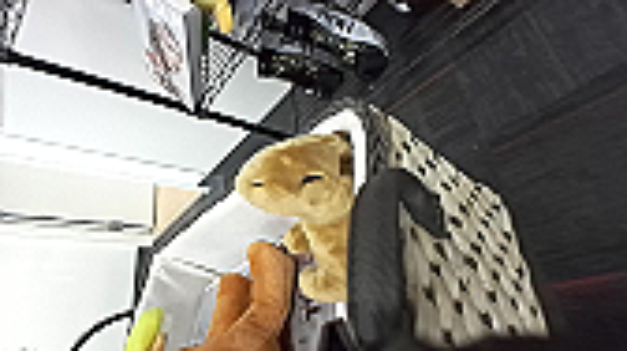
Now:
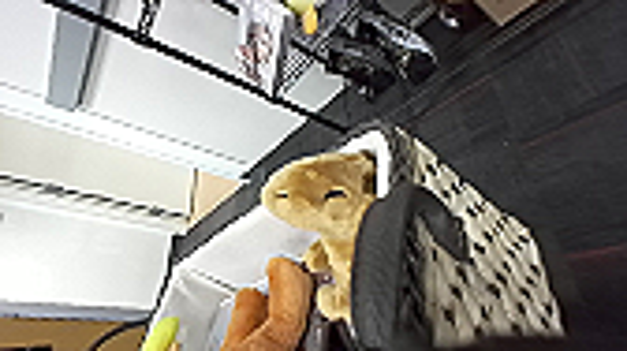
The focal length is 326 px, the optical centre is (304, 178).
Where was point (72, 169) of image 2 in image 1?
[7, 193]
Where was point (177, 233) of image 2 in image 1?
[142, 245]
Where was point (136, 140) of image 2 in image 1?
[70, 159]
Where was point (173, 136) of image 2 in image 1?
[109, 151]
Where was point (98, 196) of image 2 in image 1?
[44, 216]
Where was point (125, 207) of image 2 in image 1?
[78, 225]
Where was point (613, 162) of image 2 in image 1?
[601, 170]
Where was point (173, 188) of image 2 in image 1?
[130, 201]
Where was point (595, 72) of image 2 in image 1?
[573, 59]
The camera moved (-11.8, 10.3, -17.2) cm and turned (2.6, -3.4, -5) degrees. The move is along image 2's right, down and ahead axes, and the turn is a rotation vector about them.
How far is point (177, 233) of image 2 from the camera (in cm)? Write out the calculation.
In image 1: (142, 245)
Lens distortion: small
Without the rotation = (142, 245) rotated by (-2.6, 3.4, 5) degrees = (158, 245)
Disparity in x = 158 - 177 = -19 px
Pixels from centre = 158 - 304 = -146 px
Depth = (focal length × move right - pixels from centre × move ahead) / disparity = (326 × (-11.8) - (-146) × (-17.2)) / (-19) = (-3846.8 - 2511.2) / (-19) = -6358 / (-19) = 334.6 cm
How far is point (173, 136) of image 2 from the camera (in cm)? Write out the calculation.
In image 1: (109, 151)
Lens distortion: small
Without the rotation = (109, 151) rotated by (-2.6, 3.4, 5) degrees = (137, 151)
Disparity in x = 137 - 173 = -36 px
Pixels from centre = 137 - 304 = -167 px
Depth = (focal length × move right - pixels from centre × move ahead) / disparity = (326 × (-11.8) - (-167) × (-17.2)) / (-36) = (-3846.8 - 2872.4) / (-36) = -6719.2 / (-36) = 186.6 cm
